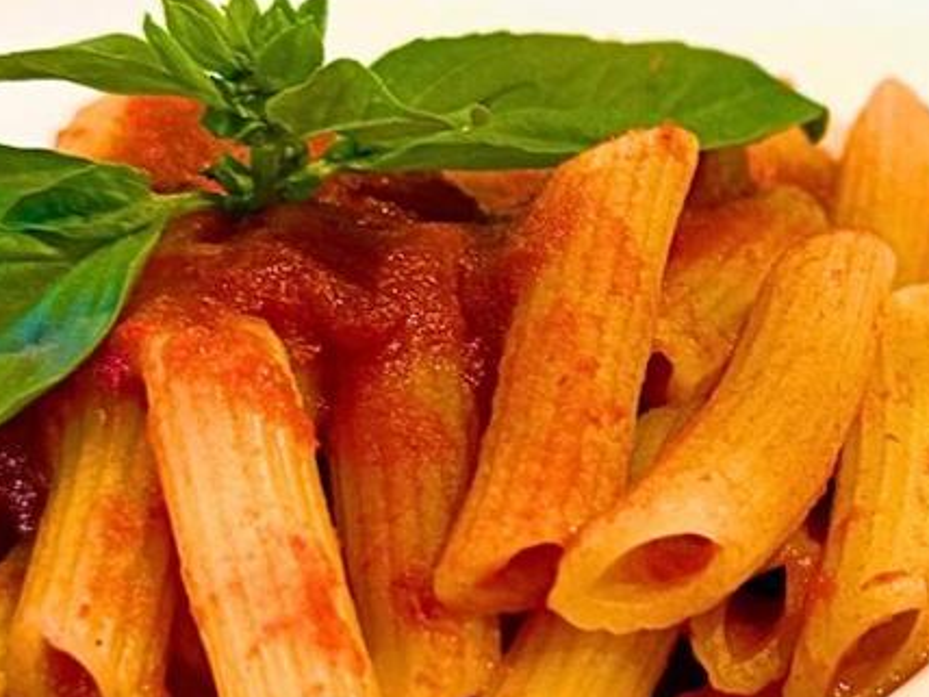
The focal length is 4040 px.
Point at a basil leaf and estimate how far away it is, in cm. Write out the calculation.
Position in the image: (597, 83)
Opposite edges: (378, 64), (828, 109)
Size in pixels = sqrt((828 - 378)^2 + (109 - 64)^2) = 452 px
Physical size ≈ 4.0 cm
Depth = focal length * physical size / size in pixels = 4040 * 4.0 / 452 = 35.8 cm
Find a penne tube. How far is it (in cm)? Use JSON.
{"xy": [281, 624], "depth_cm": 30.1}
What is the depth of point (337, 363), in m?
0.33
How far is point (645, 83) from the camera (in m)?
0.36
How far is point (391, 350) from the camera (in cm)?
32.7
